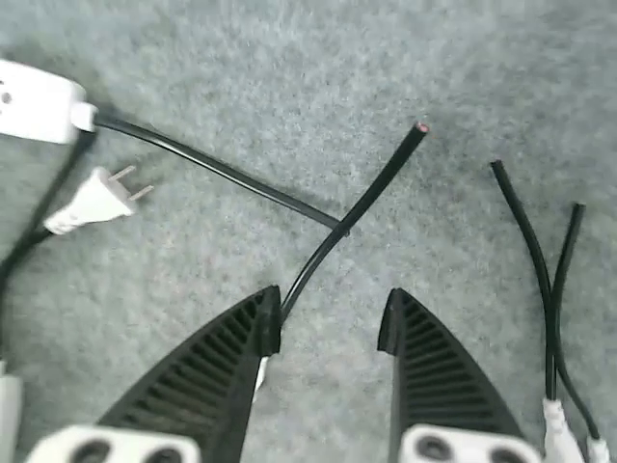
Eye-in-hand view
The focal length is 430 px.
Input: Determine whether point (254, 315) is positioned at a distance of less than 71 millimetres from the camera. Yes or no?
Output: No
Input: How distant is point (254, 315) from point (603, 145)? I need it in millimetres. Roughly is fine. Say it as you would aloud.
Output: One hundred eighty-six millimetres
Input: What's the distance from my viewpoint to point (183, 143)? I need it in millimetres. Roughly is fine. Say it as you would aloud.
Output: Two hundred six millimetres
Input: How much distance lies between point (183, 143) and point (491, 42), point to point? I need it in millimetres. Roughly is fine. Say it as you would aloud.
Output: One hundred fifty millimetres
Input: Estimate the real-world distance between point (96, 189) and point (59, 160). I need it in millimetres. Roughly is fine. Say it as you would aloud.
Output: Thirty-three millimetres
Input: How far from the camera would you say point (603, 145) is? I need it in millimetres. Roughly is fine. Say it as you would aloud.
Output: Two hundred five millimetres
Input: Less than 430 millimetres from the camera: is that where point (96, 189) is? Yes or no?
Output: Yes
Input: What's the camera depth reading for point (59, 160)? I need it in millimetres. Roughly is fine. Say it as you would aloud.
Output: Two hundred seven millimetres
